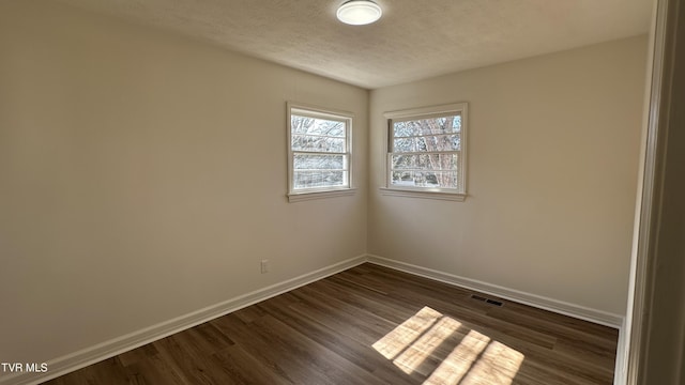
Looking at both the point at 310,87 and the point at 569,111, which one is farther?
the point at 310,87

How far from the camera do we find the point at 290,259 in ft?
12.1

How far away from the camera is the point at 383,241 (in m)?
4.50

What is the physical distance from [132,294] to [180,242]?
52cm

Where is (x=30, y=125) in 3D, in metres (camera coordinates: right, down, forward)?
(-1.99, -0.43, 2.06)

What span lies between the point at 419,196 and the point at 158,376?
10.3 ft

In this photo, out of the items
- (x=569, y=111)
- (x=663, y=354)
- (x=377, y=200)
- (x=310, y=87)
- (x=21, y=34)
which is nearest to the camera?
(x=663, y=354)

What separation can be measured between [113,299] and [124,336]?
0.30 m

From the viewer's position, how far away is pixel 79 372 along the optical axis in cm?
224

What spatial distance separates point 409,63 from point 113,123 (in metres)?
2.65

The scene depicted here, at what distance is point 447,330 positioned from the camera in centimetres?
279

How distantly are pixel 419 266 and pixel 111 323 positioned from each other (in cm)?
320

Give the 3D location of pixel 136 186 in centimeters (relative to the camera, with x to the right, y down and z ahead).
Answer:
(-160, -5, 251)

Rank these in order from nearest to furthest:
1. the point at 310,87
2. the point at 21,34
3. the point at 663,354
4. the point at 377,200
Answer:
the point at 663,354 < the point at 21,34 < the point at 310,87 < the point at 377,200

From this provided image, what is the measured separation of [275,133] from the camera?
11.3ft

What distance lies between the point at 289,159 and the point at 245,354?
1951mm

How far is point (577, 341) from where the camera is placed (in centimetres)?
261

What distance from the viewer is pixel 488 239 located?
3.53 m

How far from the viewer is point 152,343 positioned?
8.50ft

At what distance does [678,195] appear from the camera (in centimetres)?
42

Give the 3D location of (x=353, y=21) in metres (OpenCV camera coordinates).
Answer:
(0.08, -1.18, 2.23)

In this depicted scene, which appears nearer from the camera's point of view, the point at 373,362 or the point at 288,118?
the point at 373,362

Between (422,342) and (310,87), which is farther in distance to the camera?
(310,87)
